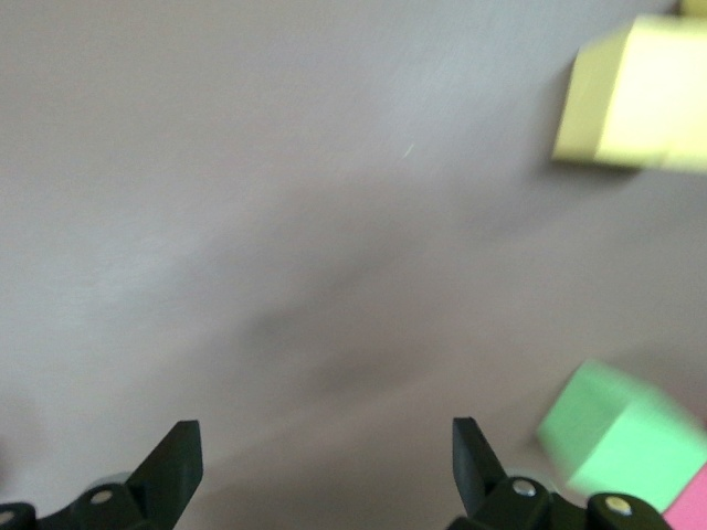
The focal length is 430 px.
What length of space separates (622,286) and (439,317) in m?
0.125

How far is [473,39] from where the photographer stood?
257mm

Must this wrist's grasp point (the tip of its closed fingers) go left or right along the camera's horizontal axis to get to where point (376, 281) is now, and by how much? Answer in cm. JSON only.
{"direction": "right", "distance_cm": 2.5}

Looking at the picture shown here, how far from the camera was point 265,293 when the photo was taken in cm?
31.3

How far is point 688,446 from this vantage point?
25.1 centimetres

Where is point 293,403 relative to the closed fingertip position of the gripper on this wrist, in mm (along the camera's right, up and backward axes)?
(-39, -48, -172)

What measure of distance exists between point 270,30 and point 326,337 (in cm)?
21.0

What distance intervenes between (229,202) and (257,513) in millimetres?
270

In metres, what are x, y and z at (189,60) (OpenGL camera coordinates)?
(-0.108, 0.134, -0.275)

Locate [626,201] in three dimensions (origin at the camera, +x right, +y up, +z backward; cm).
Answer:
(17.4, 4.2, -27.3)

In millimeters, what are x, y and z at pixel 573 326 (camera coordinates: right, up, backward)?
(152, -42, -297)

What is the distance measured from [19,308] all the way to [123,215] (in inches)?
4.91

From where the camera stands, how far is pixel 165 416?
0.351 m

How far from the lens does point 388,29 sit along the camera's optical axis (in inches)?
10.21

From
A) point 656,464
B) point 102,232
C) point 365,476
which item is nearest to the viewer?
point 656,464

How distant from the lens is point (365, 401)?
1.080 ft

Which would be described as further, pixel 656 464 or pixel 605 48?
pixel 656 464

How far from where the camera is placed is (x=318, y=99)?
0.274 m

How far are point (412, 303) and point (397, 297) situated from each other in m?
0.012

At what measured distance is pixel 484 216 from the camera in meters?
0.284

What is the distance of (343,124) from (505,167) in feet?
0.356

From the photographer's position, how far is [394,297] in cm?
30.4

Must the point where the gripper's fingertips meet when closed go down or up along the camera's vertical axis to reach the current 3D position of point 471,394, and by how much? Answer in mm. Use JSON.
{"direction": "down", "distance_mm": 36}

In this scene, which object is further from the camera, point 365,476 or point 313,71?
point 365,476

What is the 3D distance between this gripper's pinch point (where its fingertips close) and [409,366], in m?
0.162

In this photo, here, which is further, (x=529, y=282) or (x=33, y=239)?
(x=33, y=239)

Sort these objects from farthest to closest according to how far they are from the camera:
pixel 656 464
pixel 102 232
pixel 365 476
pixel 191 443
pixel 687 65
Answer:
pixel 365 476 → pixel 102 232 → pixel 656 464 → pixel 687 65 → pixel 191 443
